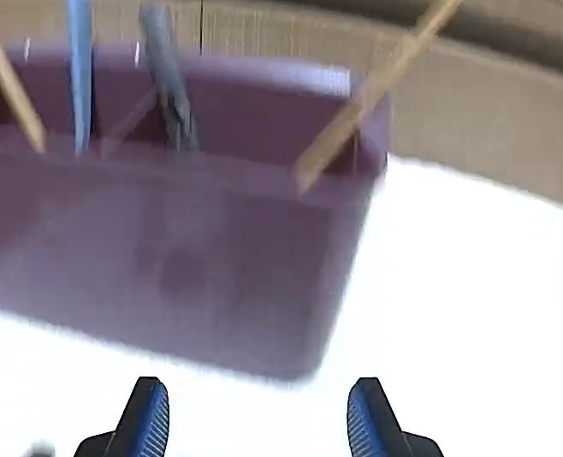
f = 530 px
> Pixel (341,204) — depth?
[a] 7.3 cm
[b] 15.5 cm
b
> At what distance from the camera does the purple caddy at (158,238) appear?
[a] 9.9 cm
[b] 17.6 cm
b
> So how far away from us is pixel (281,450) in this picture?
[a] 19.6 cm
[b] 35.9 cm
a
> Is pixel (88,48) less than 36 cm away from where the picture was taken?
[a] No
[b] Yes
b
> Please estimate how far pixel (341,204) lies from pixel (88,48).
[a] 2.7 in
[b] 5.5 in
b
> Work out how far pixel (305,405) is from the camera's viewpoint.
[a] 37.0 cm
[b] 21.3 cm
b
